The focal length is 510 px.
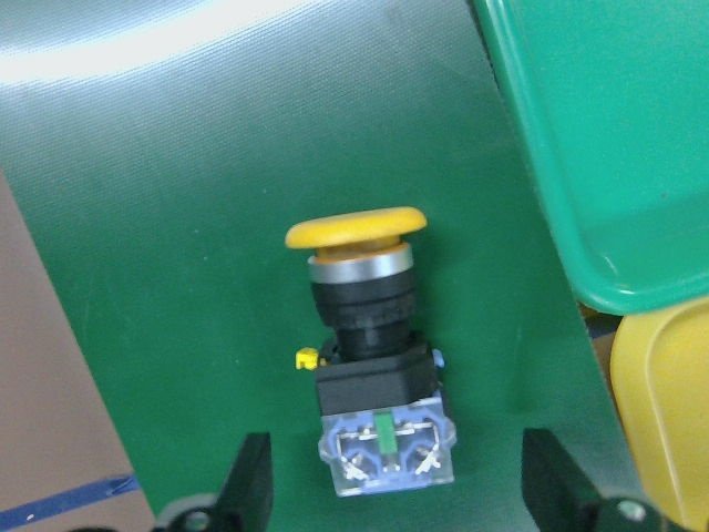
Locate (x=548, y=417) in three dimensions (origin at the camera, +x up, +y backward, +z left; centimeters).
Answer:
(-4.8, -15.9, -5.8)

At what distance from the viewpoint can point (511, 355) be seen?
6.23 inches

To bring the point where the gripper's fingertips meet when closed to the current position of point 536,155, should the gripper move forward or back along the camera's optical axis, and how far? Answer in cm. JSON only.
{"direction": "forward", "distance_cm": 2.7}

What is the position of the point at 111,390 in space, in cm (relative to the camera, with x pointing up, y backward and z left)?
(-4.2, -16.6, 8.1)

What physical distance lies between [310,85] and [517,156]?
0.214 ft

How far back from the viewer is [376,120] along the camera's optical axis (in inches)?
6.02

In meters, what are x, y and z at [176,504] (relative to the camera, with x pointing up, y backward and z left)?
(-0.078, -0.163, 0.059)

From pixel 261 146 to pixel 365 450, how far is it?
9.3 centimetres

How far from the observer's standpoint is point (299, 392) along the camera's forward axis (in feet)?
0.538

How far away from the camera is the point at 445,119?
0.152 m

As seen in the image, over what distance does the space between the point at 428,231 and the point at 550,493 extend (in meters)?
0.078

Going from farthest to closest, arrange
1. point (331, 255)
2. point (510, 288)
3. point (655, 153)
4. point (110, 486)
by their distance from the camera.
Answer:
point (110, 486) → point (655, 153) → point (510, 288) → point (331, 255)

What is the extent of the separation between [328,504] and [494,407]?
62 mm

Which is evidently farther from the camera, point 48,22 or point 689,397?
point 689,397

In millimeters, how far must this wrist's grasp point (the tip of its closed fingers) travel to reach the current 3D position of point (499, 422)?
34

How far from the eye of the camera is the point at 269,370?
16.4 cm

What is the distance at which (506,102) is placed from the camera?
7.43 inches

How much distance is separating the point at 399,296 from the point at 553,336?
56 millimetres

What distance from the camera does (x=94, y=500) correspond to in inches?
9.27

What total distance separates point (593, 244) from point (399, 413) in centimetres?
12.1

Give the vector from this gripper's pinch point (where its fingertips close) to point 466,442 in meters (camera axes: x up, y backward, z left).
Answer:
(0.003, -0.002, -0.023)

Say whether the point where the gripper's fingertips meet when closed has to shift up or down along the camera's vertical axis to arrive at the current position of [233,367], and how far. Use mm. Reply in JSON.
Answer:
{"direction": "up", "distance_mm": 26}

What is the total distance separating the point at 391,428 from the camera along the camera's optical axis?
135mm

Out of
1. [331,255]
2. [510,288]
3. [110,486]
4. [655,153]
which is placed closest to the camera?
[331,255]

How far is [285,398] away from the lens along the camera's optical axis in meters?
0.164

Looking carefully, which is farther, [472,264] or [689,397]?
[689,397]

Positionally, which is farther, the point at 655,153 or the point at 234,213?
the point at 655,153
